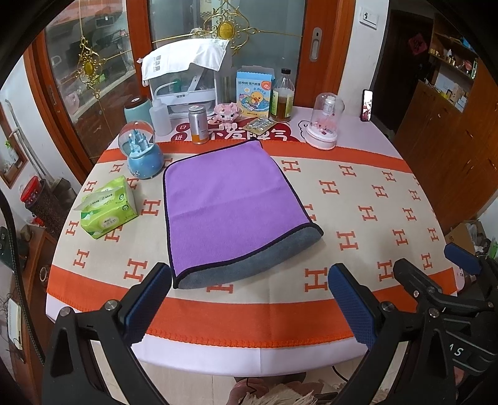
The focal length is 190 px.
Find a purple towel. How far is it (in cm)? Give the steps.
Pixel: (230, 206)
Opposite edges: (166, 231), (297, 195)
Size in pixels = √((297 − 166)² + (231 − 195)²) = 136 px
True size ≈ 29.5 cm
Depth = focal length × true size / size in pixels = 190 × 29.5 / 136 = 41.2 cm
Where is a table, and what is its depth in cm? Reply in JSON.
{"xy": [373, 199], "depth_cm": 43.9}
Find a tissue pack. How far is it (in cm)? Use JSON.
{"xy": [107, 207], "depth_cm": 32.9}
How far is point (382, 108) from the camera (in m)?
2.267
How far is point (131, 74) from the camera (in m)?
1.396
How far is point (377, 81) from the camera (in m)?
2.097
